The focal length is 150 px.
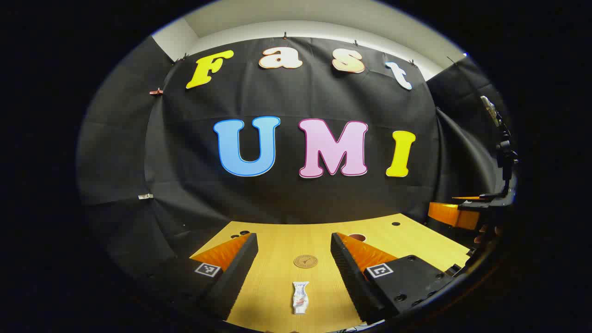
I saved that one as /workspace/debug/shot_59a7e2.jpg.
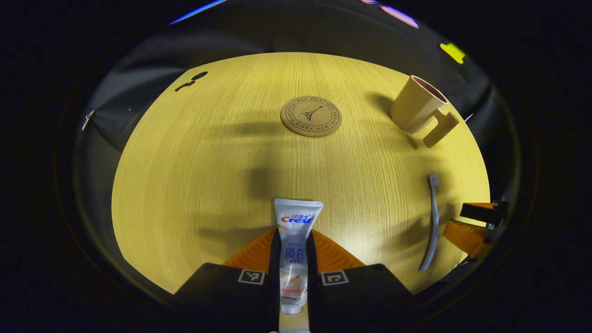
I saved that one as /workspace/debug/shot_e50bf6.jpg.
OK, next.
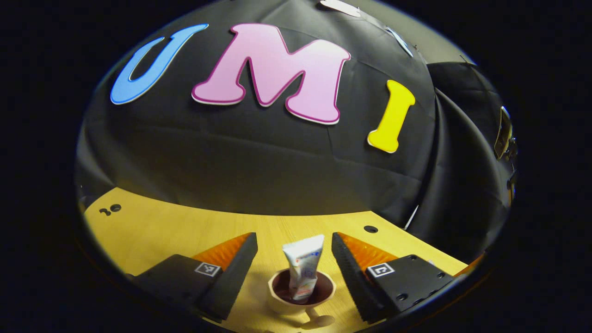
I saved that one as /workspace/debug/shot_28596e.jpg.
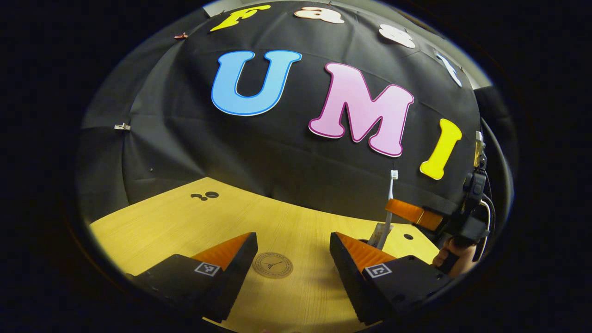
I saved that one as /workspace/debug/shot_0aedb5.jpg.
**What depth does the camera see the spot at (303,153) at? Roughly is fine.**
20 inches

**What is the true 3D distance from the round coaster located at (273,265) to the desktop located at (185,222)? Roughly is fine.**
10 inches

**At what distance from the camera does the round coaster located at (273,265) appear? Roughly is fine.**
10 inches

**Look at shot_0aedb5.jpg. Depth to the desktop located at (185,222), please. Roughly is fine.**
12 inches

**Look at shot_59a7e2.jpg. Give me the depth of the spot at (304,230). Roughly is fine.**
29 inches

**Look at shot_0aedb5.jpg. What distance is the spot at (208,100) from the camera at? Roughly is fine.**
18 inches

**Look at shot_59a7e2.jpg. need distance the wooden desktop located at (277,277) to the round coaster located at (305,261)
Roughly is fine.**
5 inches

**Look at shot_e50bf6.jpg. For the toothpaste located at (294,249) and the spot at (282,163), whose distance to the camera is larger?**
the spot at (282,163)

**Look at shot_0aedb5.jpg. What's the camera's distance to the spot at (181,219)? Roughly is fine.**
12 inches

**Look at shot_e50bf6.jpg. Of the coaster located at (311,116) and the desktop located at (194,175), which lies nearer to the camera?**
the desktop

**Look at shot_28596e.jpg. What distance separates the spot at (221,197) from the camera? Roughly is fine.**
15 inches

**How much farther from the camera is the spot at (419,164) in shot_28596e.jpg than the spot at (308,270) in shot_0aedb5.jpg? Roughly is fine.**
11 inches

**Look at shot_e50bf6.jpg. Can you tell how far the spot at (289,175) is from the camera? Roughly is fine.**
6 inches

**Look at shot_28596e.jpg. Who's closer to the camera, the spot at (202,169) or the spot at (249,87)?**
the spot at (249,87)

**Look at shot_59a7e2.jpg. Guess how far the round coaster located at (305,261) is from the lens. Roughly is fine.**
18 inches

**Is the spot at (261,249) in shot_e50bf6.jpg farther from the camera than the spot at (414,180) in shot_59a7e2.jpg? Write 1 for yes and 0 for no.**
0

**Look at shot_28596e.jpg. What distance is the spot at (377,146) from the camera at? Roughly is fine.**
17 inches

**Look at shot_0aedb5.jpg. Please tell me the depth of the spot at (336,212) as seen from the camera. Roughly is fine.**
23 inches

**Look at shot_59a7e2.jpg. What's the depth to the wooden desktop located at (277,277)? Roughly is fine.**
14 inches

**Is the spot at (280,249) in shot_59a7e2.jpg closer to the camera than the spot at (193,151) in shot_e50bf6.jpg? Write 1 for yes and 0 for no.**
0

